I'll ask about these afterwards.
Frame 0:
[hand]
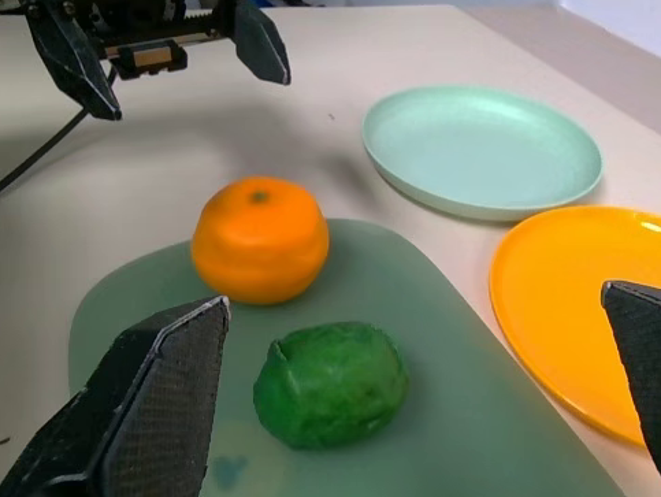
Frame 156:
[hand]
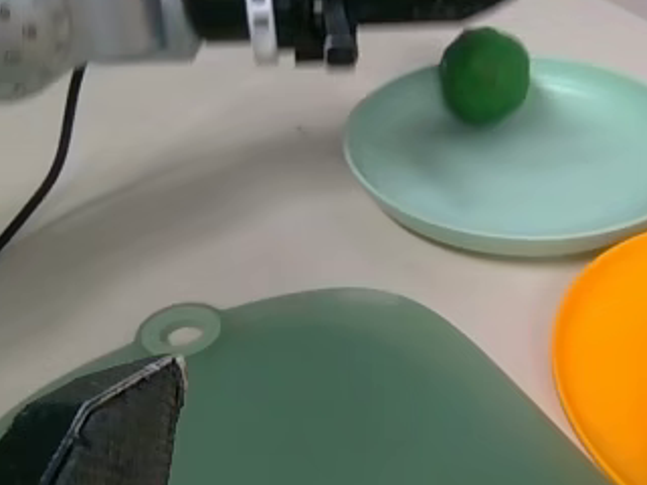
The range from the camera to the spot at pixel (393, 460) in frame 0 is 234 millimeters.
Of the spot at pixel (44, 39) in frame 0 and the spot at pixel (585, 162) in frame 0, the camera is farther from the spot at pixel (585, 162) in frame 0.
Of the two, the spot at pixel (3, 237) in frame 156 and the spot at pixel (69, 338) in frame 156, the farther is the spot at pixel (3, 237) in frame 156.
